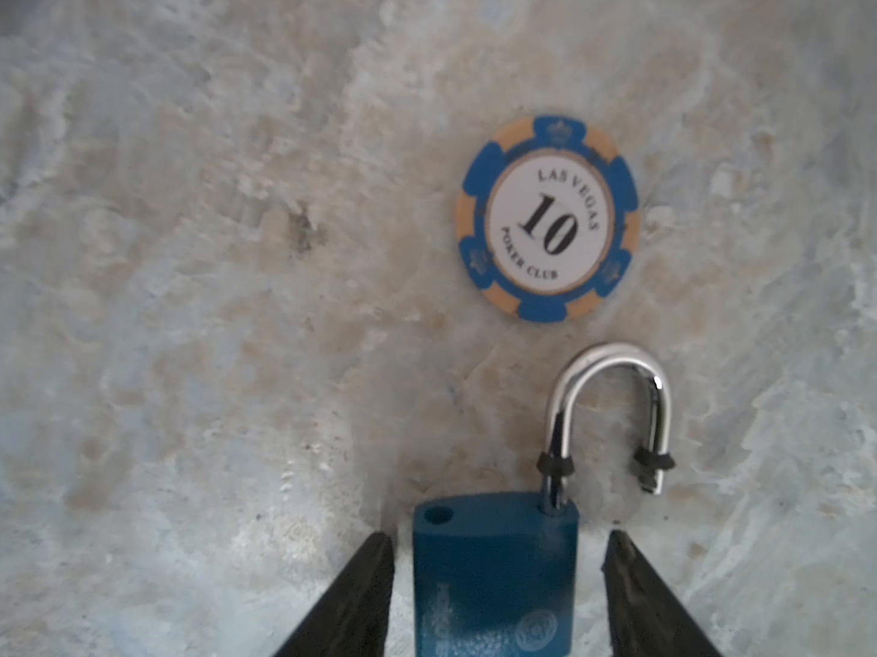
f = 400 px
delta to the shackle seen at (609, 362) (gripper frame) (millimetres): 30 right, 38 up, 19 forward
gripper-frame in-plane end effector move to the chip seen at (549, 220) (millimetres): 15 right, 67 up
distance from fingertips to the blue lock seen at (494, 574) (millimetres): 8
